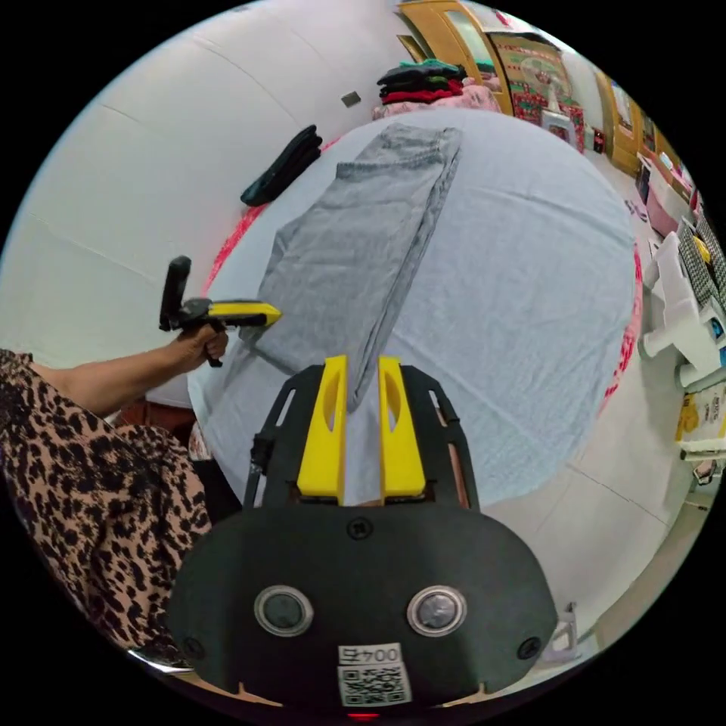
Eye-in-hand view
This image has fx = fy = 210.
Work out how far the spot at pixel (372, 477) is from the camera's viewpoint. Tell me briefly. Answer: Roughly 25.1 centimeters from the viewpoint.
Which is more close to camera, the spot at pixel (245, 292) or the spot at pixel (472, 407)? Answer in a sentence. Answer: That's the spot at pixel (472, 407).
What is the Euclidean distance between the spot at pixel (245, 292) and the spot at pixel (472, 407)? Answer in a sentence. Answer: My estimate is 61.1 centimeters.
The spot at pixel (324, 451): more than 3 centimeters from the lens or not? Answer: Yes
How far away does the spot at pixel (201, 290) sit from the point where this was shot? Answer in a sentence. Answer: Its depth is about 88.9 centimeters.
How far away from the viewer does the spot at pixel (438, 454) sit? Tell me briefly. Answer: About 6.9 centimeters.
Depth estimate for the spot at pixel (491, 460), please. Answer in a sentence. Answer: I'd say 18.8 centimeters.
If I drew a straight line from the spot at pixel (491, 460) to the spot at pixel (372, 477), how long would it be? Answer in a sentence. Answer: I'd say 14.7 centimeters.
